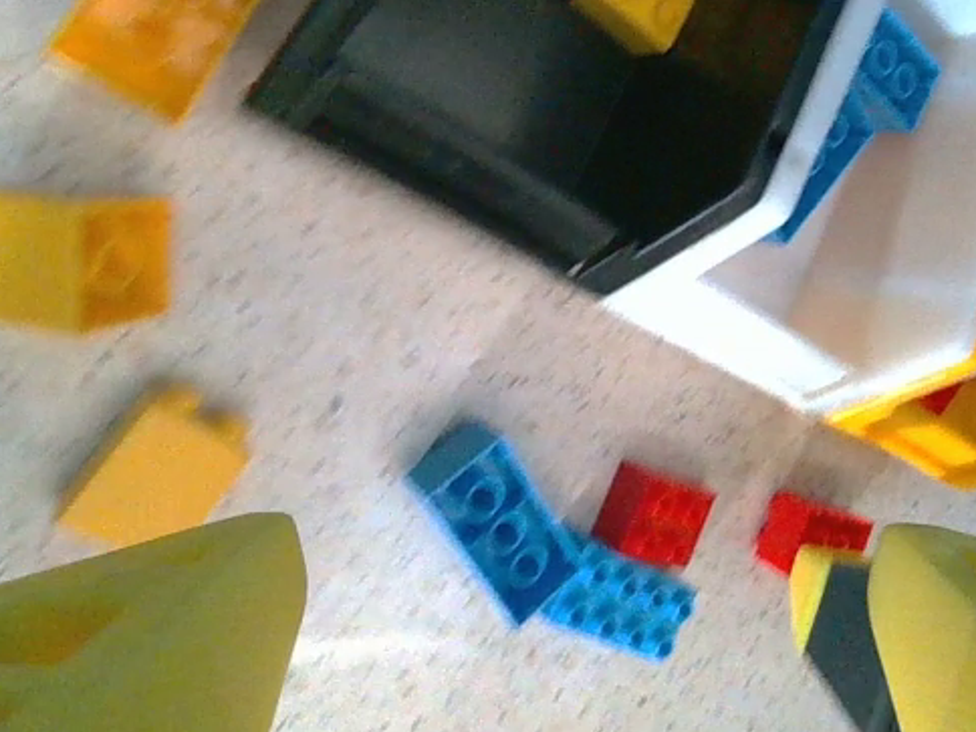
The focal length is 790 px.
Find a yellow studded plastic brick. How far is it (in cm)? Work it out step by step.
Location: (65, 265)
Opposite edges: (66, 329), (69, 200)
Size in pixels = √((69 − 66)² + (329 − 200)²) = 129 px
Real size ≈ 2.9 cm
Distance = focal length × real size / size in pixels = 790 × 2.9 / 129 = 17.8 cm
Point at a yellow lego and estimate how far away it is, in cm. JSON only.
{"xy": [164, 11], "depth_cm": 18.4}
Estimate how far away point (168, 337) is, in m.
0.215
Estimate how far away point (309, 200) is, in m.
0.229
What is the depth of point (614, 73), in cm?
26.9
